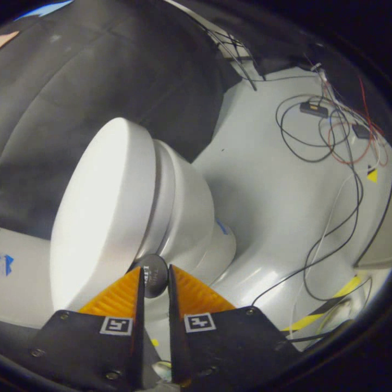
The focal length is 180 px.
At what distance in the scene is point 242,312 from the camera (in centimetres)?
6.9

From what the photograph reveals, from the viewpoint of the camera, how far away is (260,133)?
0.616 metres

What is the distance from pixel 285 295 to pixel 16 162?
953 mm

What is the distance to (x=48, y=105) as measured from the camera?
13.93 inches

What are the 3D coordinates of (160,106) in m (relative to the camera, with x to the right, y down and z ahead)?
(-0.114, -0.392, 0.588)

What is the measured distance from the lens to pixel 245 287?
423mm

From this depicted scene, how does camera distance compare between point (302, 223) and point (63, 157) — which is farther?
point (63, 157)

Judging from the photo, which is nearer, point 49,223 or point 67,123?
point 67,123

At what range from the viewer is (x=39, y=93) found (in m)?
0.308

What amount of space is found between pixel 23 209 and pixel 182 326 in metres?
0.824

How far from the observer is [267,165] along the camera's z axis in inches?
21.68

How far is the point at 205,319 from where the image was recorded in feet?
0.212

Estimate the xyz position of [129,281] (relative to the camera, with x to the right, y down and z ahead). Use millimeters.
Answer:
(-43, 69, 106)

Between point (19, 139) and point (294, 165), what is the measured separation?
893 mm

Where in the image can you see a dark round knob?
(152,274)

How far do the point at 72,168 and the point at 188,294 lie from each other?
2.140ft

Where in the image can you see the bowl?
(193,218)

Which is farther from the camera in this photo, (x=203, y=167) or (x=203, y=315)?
(x=203, y=167)

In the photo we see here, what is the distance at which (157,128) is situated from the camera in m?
0.638
